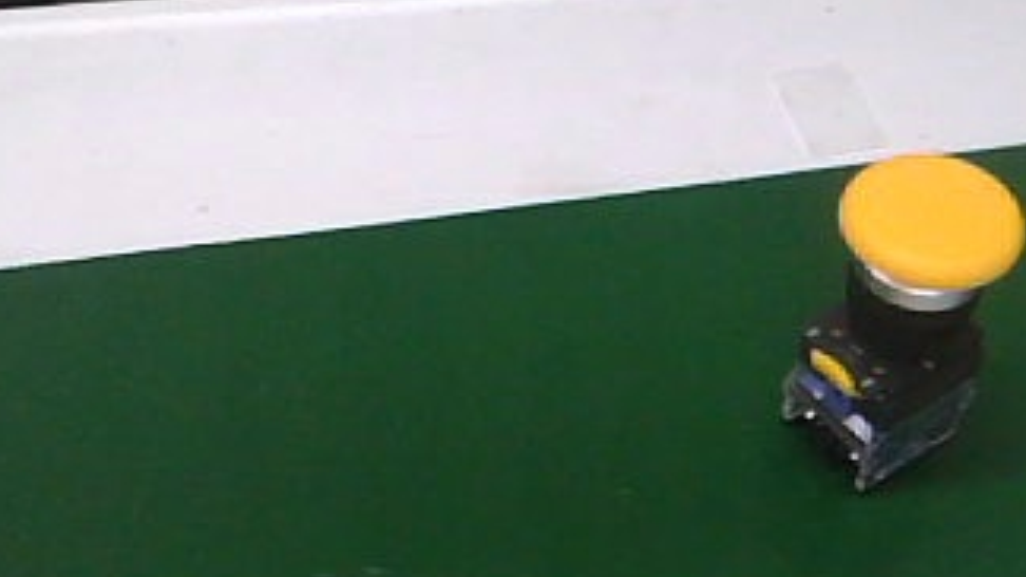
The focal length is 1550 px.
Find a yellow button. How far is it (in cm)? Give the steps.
Location: (929, 220)
Endpoints: (840, 223), (1024, 223)
Span in the image = 1024 - 840 = 184 px
Real span ≈ 3.7 cm
Distance = focal length * real span / span in the image = 1550 * 3.7 / 184 = 31.2 cm
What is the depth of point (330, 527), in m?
0.359
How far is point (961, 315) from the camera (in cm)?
33.0
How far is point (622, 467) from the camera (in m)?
0.373
